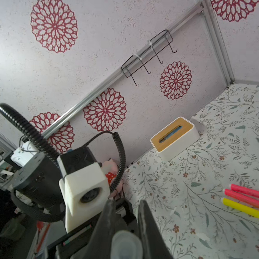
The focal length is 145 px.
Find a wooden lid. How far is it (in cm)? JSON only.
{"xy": [174, 137], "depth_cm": 58.9}
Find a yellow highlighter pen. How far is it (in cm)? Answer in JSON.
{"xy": [255, 213], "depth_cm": 31.9}
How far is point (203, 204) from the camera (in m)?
0.405
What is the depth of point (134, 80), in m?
0.675
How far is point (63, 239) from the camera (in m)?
0.149
